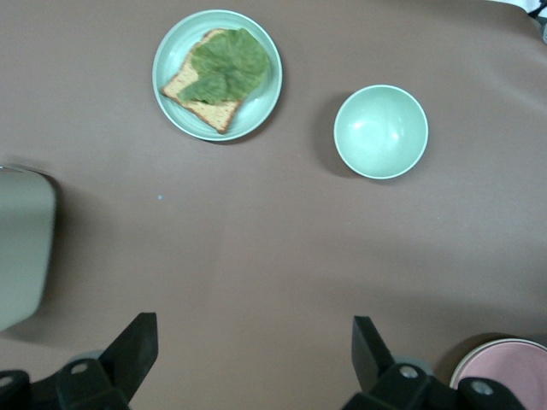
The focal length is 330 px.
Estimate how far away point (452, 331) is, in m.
0.539
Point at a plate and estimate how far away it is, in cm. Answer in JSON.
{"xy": [191, 29], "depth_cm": 51.6}
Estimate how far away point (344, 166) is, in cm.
53.2
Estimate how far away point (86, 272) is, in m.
0.552
